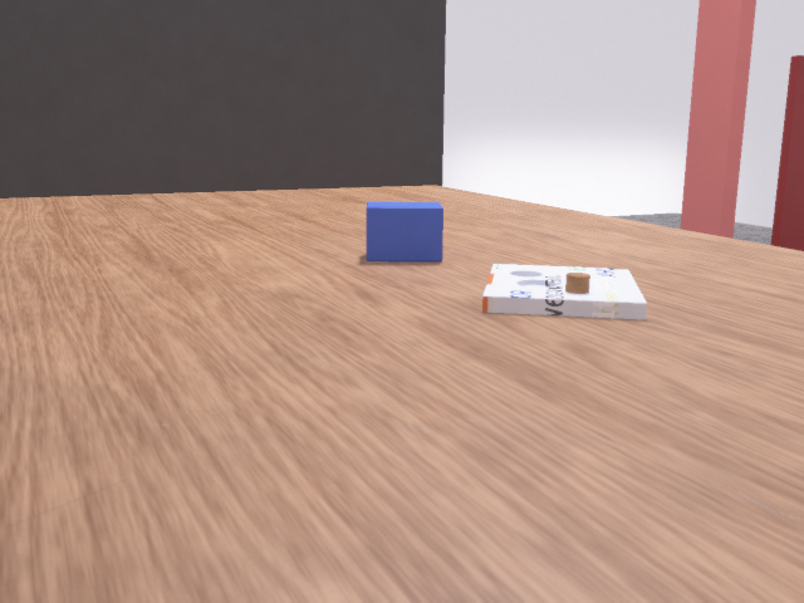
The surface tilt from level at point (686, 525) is 0 degrees.
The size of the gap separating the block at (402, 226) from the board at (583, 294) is 6.7 cm.
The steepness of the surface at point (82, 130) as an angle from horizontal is 90 degrees.
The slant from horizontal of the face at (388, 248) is 90 degrees.
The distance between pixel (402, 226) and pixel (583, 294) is 18.8 cm.
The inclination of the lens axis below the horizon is 13 degrees.
